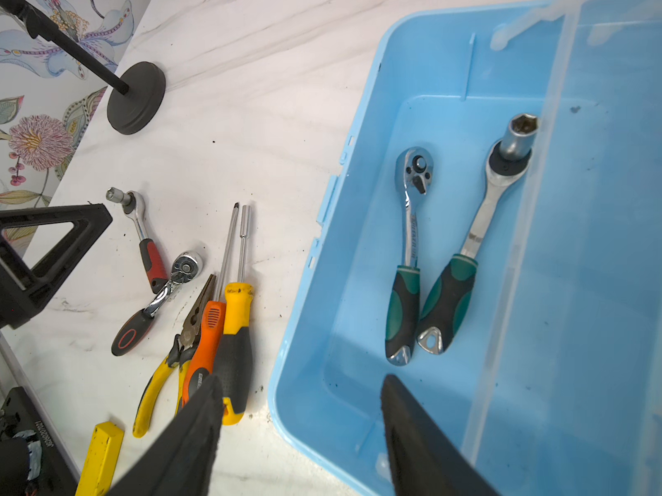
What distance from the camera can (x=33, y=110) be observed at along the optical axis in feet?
1.328

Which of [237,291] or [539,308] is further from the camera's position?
[237,291]

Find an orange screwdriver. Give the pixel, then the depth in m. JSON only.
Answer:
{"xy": [208, 335], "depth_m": 0.246}

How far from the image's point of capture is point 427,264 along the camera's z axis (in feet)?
0.728

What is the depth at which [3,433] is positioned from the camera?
310 mm

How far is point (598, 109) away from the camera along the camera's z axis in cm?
20.9

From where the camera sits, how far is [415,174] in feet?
0.721

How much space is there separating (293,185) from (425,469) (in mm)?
241

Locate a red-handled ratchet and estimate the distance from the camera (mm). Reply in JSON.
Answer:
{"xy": [146, 245], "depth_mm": 307}

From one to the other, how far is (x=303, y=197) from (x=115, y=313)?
0.275 m

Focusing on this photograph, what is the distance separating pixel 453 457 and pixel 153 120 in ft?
1.562

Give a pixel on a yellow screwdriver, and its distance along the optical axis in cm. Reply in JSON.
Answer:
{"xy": [236, 335], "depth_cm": 23.5}

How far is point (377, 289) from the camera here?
0.229 meters

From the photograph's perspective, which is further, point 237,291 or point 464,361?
point 237,291

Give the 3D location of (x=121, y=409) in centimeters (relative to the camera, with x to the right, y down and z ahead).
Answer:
(-23.1, 16.7, 28.7)

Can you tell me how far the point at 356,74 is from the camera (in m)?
0.280

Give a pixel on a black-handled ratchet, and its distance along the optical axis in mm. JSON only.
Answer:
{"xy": [157, 301], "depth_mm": 281}

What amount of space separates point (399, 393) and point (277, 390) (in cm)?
10.3

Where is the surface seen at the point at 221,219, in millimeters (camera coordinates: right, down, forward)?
(-124, -31, 298)

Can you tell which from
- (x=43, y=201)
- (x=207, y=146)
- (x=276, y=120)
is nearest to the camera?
(x=276, y=120)

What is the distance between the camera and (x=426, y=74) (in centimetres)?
22.6
